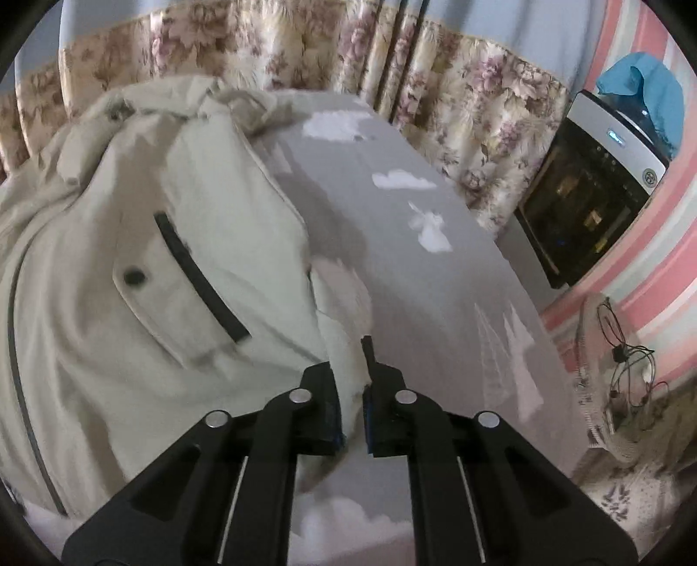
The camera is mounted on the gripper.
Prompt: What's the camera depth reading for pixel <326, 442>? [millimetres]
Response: That's 62 mm.

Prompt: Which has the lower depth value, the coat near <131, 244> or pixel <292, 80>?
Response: Closer: the coat near <131, 244>

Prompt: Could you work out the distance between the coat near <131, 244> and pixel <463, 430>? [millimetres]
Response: Around 231 mm, point to point.

